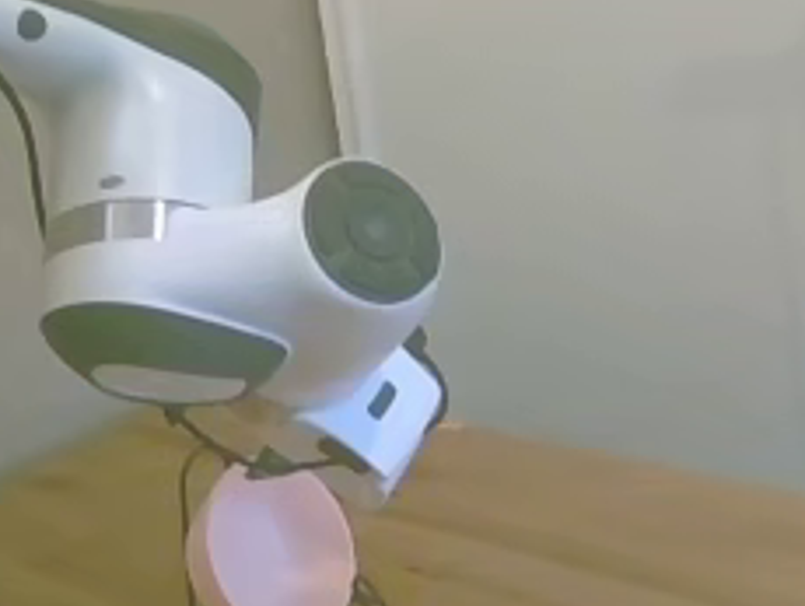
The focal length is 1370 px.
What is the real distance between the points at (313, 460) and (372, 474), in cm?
7.5
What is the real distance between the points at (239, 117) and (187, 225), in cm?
7.6
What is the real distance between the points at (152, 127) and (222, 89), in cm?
4.3
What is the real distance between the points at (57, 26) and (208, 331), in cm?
15.0
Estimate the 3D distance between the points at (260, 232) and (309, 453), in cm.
23.2
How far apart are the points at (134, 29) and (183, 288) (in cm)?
12.9
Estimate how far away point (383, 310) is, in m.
0.605
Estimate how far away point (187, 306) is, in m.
0.597
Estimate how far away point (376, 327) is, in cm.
61.2
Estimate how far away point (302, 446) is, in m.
0.788
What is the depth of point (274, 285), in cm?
59.5
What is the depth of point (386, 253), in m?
0.603
